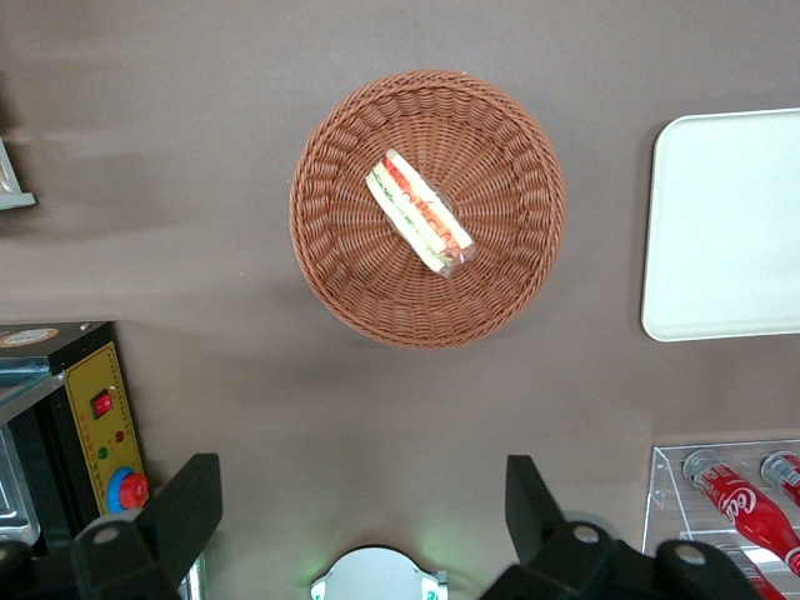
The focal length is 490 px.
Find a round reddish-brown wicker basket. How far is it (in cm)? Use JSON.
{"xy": [470, 140], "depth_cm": 53.1}
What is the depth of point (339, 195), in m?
0.55
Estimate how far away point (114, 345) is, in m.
0.60
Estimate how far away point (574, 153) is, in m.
0.55
